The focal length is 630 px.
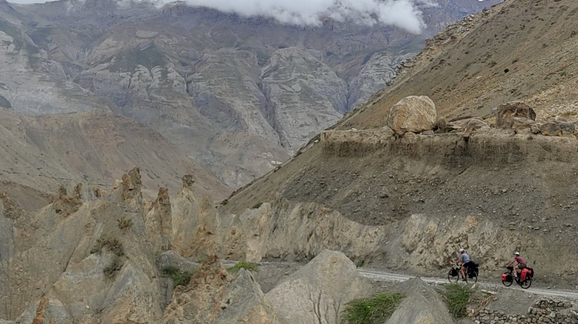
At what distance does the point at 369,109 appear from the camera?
7628 centimetres

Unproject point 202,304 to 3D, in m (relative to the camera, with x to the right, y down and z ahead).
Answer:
(-2.63, 4.32, 19.26)

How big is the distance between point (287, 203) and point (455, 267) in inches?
837

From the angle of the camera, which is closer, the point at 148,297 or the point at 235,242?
the point at 148,297

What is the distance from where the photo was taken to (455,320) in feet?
63.1

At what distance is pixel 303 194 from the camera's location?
41.3 m

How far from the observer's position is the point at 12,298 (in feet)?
80.0

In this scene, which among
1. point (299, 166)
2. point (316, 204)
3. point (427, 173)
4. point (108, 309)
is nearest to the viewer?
point (108, 309)

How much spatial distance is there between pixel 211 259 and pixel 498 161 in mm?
14353

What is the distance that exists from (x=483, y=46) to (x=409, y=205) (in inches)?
1713

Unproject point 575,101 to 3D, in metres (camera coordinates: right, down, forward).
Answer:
(15.83, -3.37, 34.70)

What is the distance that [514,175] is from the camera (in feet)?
87.7

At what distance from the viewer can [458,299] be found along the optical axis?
777 inches

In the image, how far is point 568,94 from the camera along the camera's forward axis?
3694 centimetres

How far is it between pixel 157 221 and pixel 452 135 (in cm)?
1600

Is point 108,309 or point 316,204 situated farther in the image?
point 316,204

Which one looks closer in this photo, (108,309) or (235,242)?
(108,309)

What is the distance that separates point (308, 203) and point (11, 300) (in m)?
19.7

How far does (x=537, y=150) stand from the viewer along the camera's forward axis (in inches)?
1043

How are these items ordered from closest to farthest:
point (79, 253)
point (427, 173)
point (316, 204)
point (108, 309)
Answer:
point (108, 309)
point (79, 253)
point (427, 173)
point (316, 204)

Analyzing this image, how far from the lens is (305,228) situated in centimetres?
3820

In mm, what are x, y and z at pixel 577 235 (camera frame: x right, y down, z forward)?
(10256, 2621, 22370)

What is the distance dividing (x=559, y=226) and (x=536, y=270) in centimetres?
205
